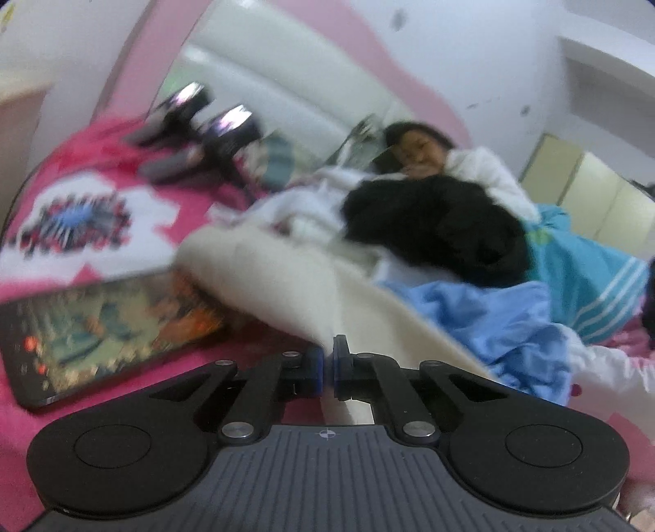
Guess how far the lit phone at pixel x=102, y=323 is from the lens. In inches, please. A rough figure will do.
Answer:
Approximately 6 in.
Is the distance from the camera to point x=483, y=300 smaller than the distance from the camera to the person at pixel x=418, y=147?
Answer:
Yep
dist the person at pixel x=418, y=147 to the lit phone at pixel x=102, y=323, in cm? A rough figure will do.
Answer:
Somewhere around 82 cm.
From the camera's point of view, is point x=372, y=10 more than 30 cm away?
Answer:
Yep
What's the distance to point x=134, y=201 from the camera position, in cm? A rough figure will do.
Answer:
Its depth is about 28 cm.
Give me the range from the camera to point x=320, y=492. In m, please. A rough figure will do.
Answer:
I'd say 0.04 m.
